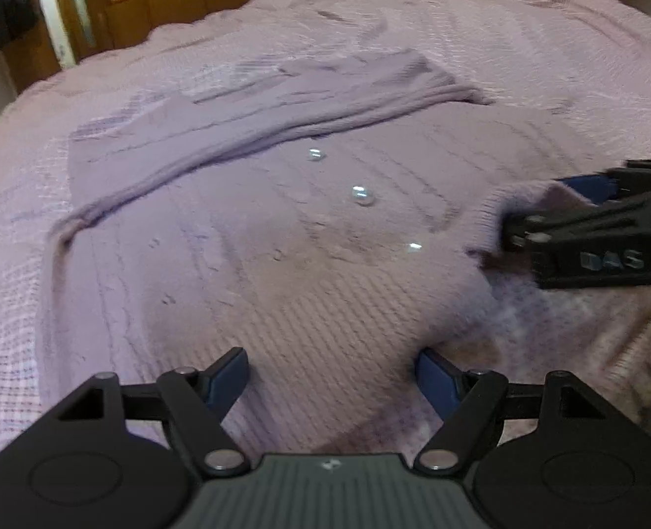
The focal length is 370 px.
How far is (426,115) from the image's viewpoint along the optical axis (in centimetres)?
31.9

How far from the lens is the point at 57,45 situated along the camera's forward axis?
1880 mm

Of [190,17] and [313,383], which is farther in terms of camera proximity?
[190,17]

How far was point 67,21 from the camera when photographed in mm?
1894

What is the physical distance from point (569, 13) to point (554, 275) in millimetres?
910

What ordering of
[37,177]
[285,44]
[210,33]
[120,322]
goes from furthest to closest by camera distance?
[210,33], [285,44], [37,177], [120,322]

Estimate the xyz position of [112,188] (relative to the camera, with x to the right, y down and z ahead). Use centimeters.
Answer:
(-20.5, -7.4, 30.2)

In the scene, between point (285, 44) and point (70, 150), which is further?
point (285, 44)

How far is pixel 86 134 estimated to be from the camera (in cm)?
40.4

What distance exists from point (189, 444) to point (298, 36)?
75.5 cm

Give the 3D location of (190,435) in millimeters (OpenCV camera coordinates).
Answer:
(-29, 37, 69)

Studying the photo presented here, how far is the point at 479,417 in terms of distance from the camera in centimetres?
7.5

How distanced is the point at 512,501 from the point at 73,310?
0.245m

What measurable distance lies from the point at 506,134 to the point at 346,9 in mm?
725

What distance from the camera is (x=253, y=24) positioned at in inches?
33.86

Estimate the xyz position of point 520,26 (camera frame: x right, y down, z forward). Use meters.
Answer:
(0.373, -0.462, 0.516)

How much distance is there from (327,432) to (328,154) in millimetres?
210

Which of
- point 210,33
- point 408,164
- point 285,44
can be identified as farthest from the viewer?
point 210,33

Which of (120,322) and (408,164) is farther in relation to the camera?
(408,164)

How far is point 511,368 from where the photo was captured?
0.522 ft

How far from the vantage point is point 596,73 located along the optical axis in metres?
0.445

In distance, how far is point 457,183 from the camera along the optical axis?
0.746 ft

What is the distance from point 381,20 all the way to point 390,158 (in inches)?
22.70
